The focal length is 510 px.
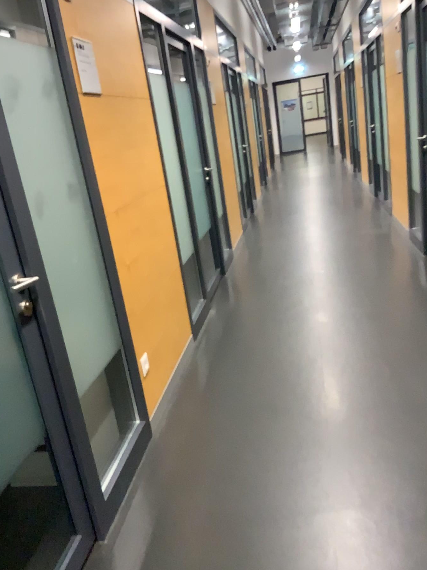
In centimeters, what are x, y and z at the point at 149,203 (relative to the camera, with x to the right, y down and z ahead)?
(-33, -43, 267)

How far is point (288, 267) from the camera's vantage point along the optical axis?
480 cm

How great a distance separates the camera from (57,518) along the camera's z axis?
2.05 metres

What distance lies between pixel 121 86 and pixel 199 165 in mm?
1848

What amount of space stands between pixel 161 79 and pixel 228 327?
68.1 inches

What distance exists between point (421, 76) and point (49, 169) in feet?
11.9

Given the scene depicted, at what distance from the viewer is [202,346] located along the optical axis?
11.2 feet

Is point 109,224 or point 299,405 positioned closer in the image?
point 109,224

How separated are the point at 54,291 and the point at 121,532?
93cm

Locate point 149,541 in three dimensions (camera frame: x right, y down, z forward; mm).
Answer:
(-228, 919, 1842)

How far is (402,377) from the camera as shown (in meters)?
2.63

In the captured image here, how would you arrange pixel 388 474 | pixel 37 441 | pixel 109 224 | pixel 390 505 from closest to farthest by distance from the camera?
pixel 37 441
pixel 390 505
pixel 388 474
pixel 109 224

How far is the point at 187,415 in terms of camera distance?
8.60 ft

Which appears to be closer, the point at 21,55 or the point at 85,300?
the point at 21,55

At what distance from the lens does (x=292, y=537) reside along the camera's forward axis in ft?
5.77

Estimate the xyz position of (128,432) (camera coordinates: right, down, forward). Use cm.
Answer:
(-40, 70, 243)

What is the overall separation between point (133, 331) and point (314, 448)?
3.09 feet

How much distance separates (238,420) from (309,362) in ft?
2.15

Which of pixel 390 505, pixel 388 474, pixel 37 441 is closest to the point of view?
pixel 37 441

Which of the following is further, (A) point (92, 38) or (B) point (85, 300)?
(A) point (92, 38)

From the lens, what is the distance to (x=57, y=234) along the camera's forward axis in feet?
5.83

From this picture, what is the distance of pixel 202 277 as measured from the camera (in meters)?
3.89

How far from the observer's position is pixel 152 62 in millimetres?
3134
